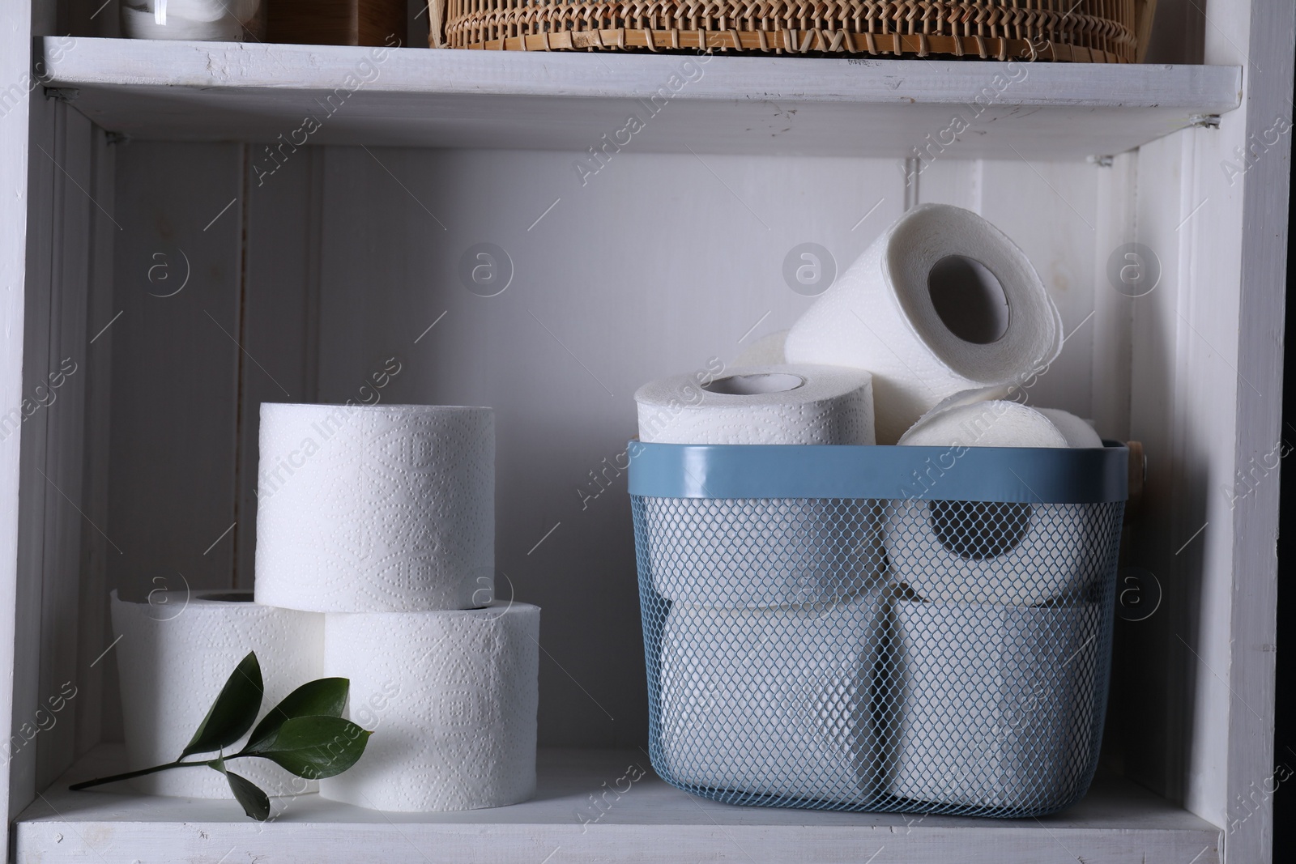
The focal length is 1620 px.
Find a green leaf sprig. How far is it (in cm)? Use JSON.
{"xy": [274, 738], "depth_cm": 74.2}
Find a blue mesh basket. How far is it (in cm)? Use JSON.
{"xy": [879, 621], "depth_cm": 74.3}
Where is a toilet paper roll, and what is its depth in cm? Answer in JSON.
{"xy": [931, 317], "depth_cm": 77.4}
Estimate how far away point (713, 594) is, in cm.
74.4
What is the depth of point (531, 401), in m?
0.911
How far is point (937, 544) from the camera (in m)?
0.732
